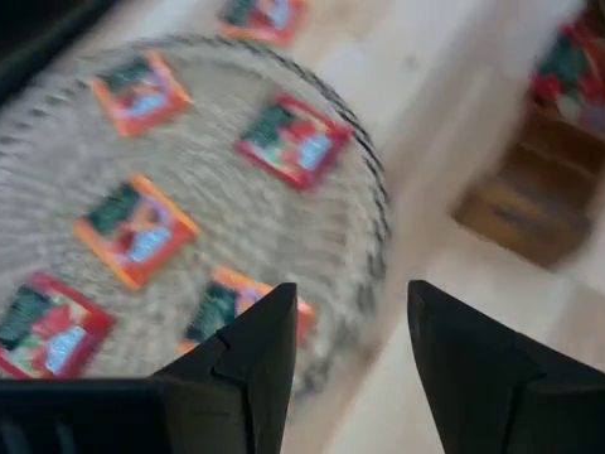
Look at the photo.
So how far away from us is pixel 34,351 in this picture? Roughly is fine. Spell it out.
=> eleven inches
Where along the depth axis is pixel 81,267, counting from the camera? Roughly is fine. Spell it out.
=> twelve inches
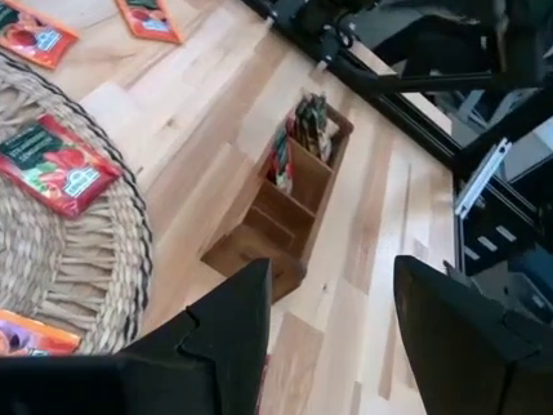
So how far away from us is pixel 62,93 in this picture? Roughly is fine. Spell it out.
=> fifteen inches
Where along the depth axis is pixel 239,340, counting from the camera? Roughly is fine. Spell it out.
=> three inches
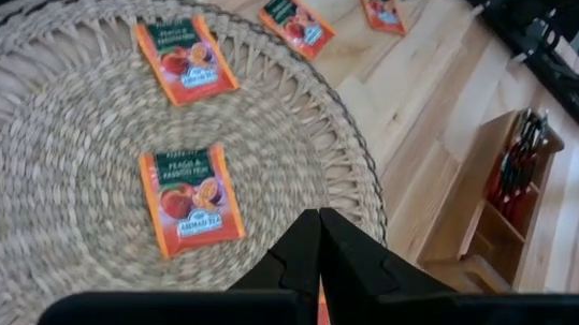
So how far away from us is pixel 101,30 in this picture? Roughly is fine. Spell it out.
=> eleven inches
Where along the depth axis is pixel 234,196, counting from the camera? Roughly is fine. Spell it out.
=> eleven inches
